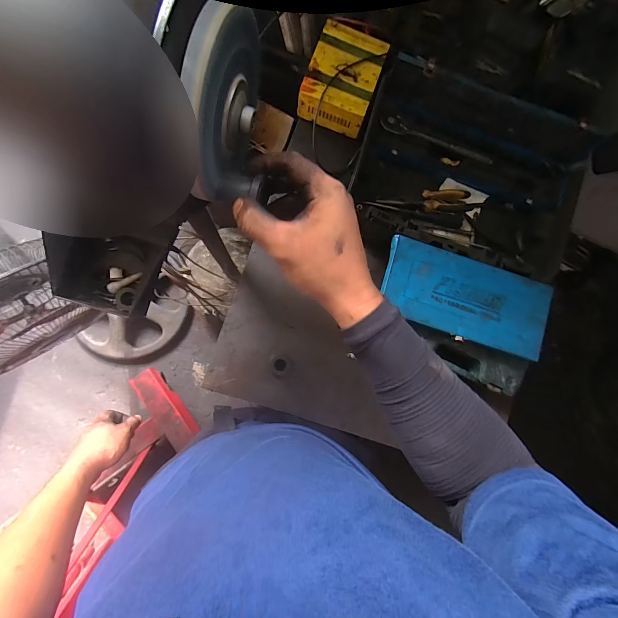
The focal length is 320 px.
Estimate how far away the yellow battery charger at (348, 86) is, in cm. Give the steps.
Opposite edges: (361, 30), (322, 127)
Physical size across the view ~ 21.7 cm
Size in pixels = sqrt((361 - 322)**2 + (127 - 30)**2) = 105 px
Depth = focal length * physical size / size in pixels = 320 * 21.7 / 105 = 66.1 cm
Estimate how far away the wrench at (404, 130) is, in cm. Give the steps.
Opposite edges: (379, 119), (492, 159)
Physical size across the view ~ 24.5 cm
Size in pixels = sqrt((492 - 379)**2 + (159 - 119)**2) = 120 px
Depth = focal length * physical size / size in pixels = 320 * 24.5 / 120 = 65.3 cm
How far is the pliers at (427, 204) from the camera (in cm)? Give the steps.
Opposite edges: (365, 202), (483, 202)
Physical size across the view ~ 24.7 cm
Size in pixels = 483 - 365 = 118 px
Depth = focal length * physical size / size in pixels = 320 * 24.7 / 118 = 67.0 cm
